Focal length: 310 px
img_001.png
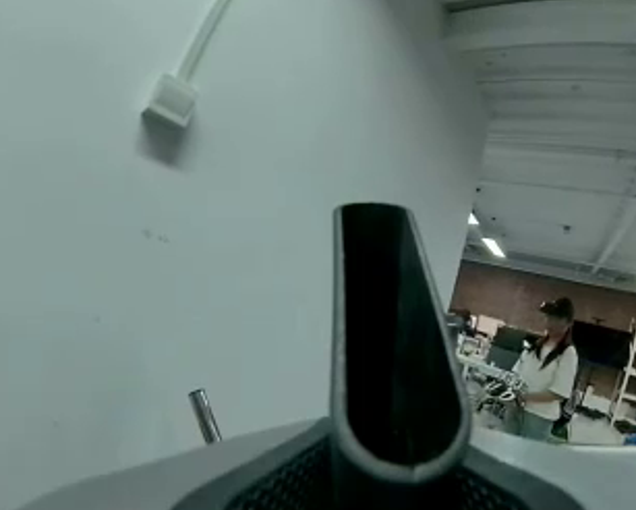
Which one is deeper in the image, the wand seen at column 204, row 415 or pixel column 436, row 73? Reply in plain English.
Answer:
The farther one is pixel column 436, row 73.
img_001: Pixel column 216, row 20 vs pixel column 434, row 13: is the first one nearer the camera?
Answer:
yep
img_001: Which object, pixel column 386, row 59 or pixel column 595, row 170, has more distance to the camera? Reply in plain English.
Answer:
Farther: pixel column 595, row 170
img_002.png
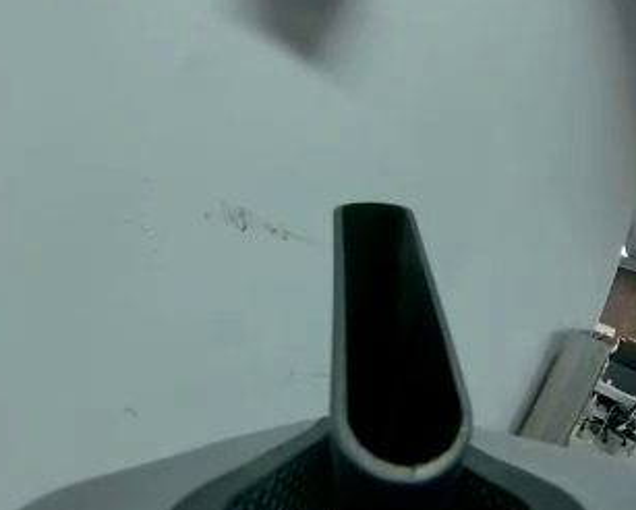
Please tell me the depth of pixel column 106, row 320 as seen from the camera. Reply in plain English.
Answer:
Approximately 0.23 m.
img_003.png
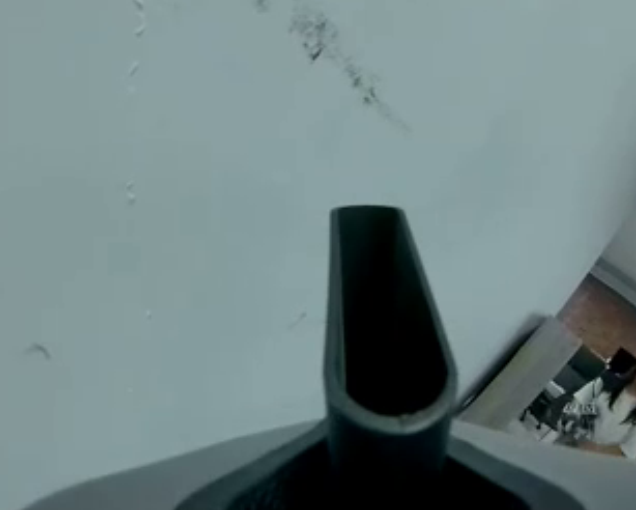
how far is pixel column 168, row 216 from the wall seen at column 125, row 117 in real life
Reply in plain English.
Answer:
Roughly 0.05 m.
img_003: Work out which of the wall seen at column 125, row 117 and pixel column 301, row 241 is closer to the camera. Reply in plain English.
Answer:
That would be the wall seen at column 125, row 117.
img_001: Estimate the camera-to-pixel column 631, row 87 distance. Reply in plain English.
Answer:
Its depth is about 1.24 m.
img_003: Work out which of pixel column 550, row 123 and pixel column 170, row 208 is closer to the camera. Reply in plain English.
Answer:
Pixel column 170, row 208 is nearer.
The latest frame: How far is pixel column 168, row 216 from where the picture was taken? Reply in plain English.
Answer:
About 0.14 m.
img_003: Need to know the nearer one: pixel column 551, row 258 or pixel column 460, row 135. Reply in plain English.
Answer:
The nearer one is pixel column 460, row 135.
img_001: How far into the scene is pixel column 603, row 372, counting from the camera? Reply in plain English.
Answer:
3.85 m.
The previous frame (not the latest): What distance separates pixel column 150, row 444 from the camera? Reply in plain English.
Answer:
It's roughly 0.26 m from the lens.
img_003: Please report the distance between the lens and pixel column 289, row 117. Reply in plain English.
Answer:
About 0.14 m from the camera.
